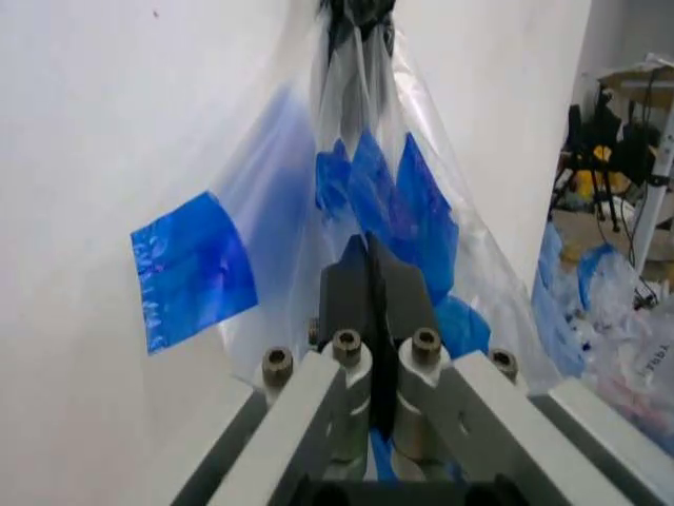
the camera and point <269, 58> less than 10 centimetres apart? Answer: No
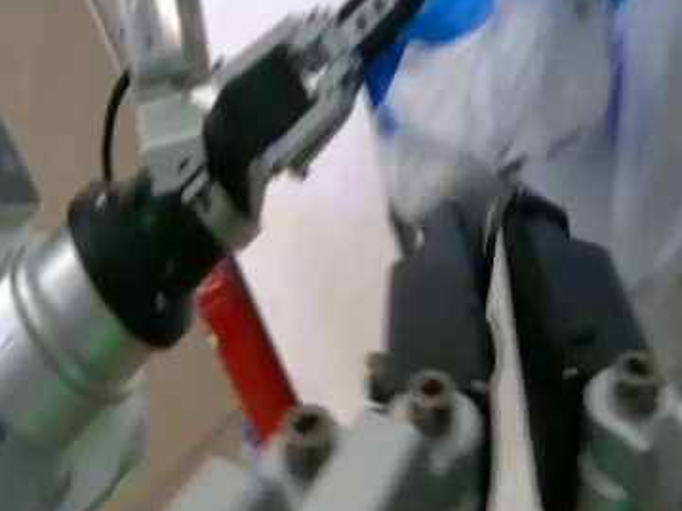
the camera and point <65, 71> less than 370 centimetres apart? Answer: Yes
